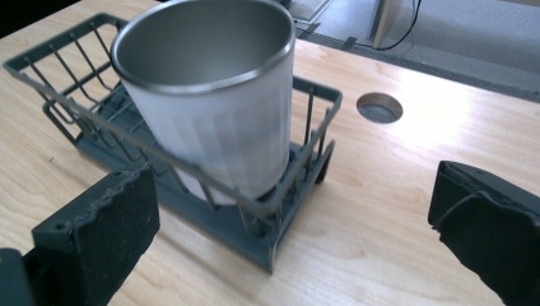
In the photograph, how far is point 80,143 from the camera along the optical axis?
27.0cm

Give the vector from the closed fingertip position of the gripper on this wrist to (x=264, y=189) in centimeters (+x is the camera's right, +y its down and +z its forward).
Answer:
(-1.2, 1.7, 6.3)

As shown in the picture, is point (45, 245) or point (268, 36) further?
point (268, 36)

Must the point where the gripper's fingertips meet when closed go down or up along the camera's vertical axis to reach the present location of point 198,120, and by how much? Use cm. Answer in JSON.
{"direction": "up", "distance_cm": 2.0}

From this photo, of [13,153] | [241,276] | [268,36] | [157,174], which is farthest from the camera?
[13,153]

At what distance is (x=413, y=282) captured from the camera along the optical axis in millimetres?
197

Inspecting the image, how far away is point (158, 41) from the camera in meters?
0.16

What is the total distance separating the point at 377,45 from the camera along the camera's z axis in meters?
1.46

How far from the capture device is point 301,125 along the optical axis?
0.29 metres

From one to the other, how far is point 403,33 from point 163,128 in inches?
69.27

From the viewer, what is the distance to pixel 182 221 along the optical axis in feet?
0.76

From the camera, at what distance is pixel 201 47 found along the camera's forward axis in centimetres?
17.5

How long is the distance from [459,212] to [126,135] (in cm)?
16.5

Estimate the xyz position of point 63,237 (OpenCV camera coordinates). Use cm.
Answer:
(-4.0, 1.7, 5.4)

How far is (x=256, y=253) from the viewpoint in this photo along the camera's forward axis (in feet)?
0.65

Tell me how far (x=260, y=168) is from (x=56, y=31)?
0.48 m

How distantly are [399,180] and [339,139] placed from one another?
68 millimetres

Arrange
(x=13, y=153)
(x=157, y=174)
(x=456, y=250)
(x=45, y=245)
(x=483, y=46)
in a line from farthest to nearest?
(x=483, y=46)
(x=13, y=153)
(x=157, y=174)
(x=456, y=250)
(x=45, y=245)

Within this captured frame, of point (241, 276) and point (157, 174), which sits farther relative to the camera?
point (157, 174)

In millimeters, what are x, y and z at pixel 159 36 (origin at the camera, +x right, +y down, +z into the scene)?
(-62, -66, 156)

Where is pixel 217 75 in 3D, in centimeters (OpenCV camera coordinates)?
(-3.5, -5.2, 18.7)

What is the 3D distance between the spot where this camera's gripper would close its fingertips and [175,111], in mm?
53

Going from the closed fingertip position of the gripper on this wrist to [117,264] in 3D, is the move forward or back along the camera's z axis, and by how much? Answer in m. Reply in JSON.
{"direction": "back", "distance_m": 0.044}

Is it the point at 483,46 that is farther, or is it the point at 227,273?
the point at 483,46

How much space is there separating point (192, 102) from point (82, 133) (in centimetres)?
22.5

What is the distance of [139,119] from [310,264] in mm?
198

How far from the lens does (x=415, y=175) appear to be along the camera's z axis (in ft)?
0.82
